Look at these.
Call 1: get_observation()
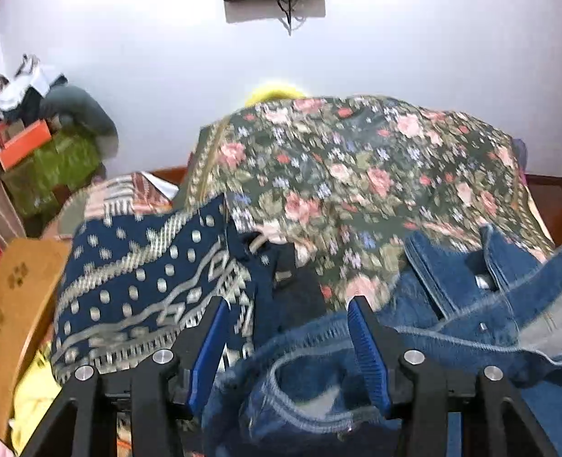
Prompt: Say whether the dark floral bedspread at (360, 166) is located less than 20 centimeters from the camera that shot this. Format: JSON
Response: {"result": false}

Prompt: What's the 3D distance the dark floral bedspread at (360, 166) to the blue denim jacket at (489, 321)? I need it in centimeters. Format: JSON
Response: {"result_cm": 35.8}

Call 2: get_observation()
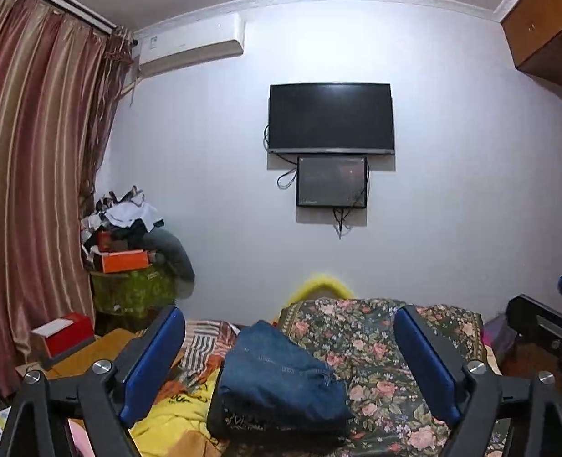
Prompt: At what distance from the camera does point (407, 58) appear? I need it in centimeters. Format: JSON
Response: {"result_cm": 143.0}

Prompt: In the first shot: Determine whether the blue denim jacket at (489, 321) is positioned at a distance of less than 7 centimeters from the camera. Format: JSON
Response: {"result": false}

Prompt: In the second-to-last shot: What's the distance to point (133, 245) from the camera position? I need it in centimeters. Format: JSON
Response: {"result_cm": 22.8}

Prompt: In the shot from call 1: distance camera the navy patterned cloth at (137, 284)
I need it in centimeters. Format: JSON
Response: {"result_cm": 20.0}

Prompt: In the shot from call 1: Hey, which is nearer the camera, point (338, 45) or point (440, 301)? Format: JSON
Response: {"result": "point (440, 301)"}

